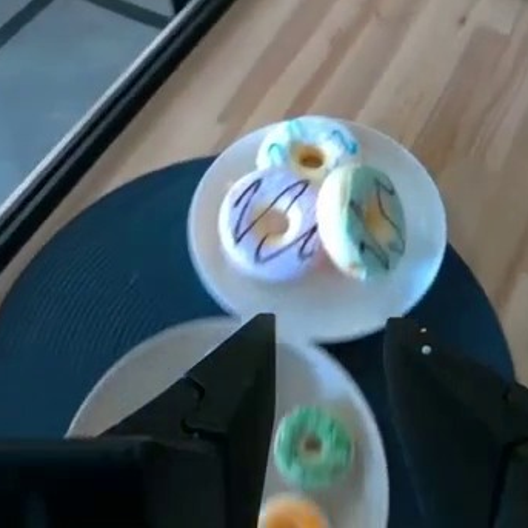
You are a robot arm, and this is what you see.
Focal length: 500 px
For the fingertips to be even with the blue-iced donut at column 310, row 143, the arm must advance 29.5 centimetres.
The along-axis distance from the fingertips to the green-iced sprinkled donut at column 313, row 445 works out to 14.8 centimetres.
The approach-axis offset between the TCP and the white plate at column 316, row 382 is 17.8 centimetres.
